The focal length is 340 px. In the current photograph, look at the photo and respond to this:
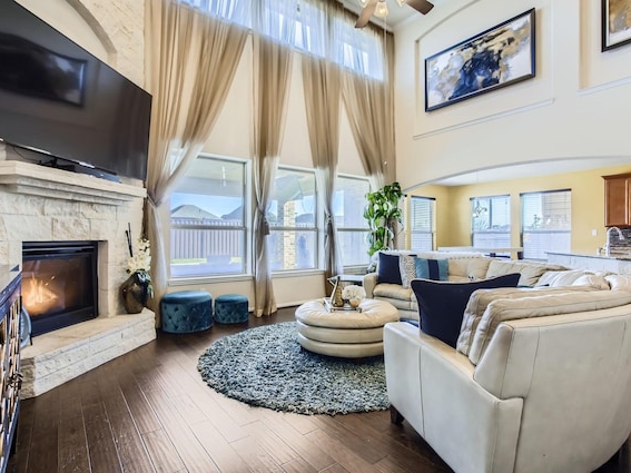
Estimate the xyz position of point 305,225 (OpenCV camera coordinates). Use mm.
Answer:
(-173, -196, 5888)

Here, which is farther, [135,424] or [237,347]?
[237,347]

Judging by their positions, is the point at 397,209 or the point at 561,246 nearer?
the point at 397,209

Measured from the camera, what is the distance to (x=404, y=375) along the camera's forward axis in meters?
1.89

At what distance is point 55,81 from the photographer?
2.72 m

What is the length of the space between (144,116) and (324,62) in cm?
340

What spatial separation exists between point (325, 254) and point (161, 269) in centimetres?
269

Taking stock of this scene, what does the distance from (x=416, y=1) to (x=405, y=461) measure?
475 centimetres

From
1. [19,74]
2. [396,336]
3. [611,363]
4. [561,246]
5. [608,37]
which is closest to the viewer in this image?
[611,363]

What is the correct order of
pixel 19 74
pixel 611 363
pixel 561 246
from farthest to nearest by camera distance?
1. pixel 561 246
2. pixel 19 74
3. pixel 611 363

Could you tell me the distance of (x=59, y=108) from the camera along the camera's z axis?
2.77m

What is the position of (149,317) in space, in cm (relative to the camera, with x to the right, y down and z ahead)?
(-180, 88, 368)

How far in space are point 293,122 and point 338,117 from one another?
3.09 feet

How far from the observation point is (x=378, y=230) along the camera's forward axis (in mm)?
6217

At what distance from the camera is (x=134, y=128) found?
363cm

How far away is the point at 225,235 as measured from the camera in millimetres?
5055

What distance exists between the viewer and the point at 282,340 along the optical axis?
3.64 metres

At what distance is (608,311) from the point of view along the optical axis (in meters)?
1.39

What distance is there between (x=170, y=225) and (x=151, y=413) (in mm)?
2796

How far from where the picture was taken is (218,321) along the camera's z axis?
4.40 meters

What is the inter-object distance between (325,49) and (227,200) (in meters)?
3.23

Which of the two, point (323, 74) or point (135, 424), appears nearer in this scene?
point (135, 424)

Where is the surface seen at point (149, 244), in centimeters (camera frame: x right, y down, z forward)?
(-200, 9, 408)
